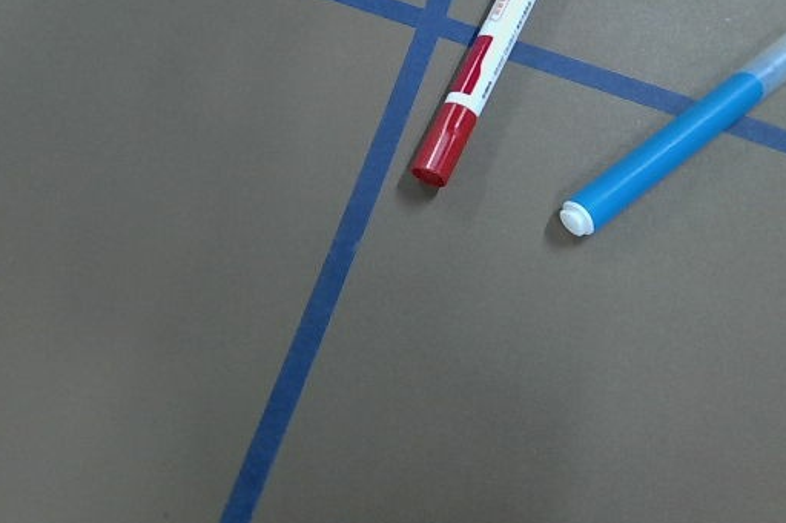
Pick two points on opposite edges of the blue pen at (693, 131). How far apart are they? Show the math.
Actual size ≈ 1.5 cm
Edge pixels: (680, 113), (703, 144)
Size in the image = √((703 - 680)² + (144 - 113)²) = 39 px
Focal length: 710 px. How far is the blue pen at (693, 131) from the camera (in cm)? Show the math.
Distance = focal length × actual size / size in the image = 710 × 1.5 / 39 = 27.3 cm
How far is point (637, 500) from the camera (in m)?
0.248
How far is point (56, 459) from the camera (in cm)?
24.9
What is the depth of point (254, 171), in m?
0.280
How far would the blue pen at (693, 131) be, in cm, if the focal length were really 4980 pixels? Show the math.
Distance = focal length × actual size / size in the image = 4980 × 1.5 / 39 = 191.5 cm
